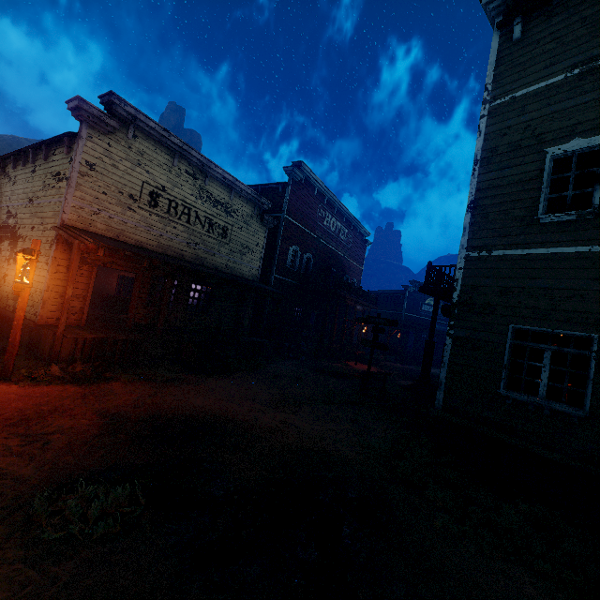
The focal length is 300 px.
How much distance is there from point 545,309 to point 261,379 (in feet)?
30.0

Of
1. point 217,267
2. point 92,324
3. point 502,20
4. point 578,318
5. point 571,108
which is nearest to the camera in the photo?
point 578,318

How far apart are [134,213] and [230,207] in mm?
5086

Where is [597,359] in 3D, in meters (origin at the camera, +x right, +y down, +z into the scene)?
(5.50, 1.10, 5.54)

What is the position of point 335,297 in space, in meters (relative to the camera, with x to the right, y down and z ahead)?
(2.85, -0.19, 24.36)

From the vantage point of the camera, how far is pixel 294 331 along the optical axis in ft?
62.5

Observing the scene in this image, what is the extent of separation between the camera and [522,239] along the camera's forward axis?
22.2 feet

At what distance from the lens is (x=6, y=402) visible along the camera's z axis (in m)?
5.96

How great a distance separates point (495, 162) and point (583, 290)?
3.69 meters

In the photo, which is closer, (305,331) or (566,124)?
(566,124)

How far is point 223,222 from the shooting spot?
15.2 metres

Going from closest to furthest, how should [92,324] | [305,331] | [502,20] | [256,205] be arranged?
[502,20] < [92,324] < [256,205] < [305,331]

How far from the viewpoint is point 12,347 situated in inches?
277

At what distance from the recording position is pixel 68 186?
376 inches

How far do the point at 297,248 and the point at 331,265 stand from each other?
3865 millimetres

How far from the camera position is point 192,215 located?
13609 millimetres

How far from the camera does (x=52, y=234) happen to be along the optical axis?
9.70 meters

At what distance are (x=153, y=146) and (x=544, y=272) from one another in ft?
43.6

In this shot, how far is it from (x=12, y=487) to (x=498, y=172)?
10.8 metres

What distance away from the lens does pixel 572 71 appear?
6586mm

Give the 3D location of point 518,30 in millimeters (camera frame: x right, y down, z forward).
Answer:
(5490, -6759, 7523)

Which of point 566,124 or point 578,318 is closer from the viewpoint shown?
point 578,318
